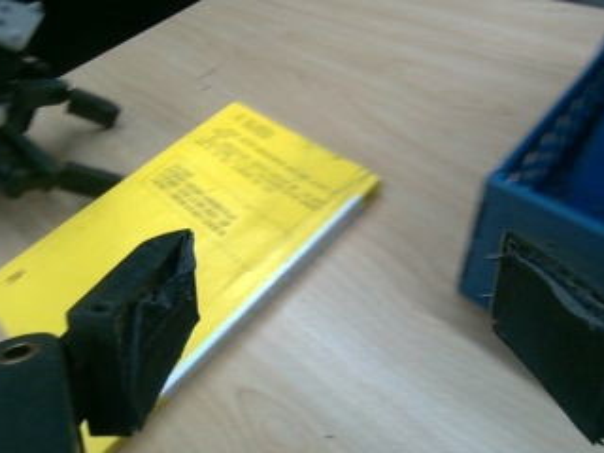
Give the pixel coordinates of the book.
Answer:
[193,236]

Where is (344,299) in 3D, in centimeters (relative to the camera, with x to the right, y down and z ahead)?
(2.5, 4.2, 23.6)

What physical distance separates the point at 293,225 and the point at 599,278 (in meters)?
0.195

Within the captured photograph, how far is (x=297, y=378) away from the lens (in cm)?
21.2

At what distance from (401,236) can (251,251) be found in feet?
0.305

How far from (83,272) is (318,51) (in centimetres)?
29.6

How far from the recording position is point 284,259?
23.9 centimetres

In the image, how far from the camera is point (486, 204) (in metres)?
0.170

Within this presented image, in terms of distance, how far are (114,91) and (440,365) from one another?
39.4cm

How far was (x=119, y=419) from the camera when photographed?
0.218 feet

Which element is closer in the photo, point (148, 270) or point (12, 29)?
point (148, 270)

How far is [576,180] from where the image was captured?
18.4 cm

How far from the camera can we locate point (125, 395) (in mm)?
65

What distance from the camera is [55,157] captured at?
14.29 inches

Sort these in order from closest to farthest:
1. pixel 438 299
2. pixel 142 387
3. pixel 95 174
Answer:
pixel 142 387 < pixel 438 299 < pixel 95 174

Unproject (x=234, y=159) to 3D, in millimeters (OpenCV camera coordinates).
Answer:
(-48, -48, 295)

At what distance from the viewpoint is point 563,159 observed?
0.837ft

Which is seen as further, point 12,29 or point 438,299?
point 12,29
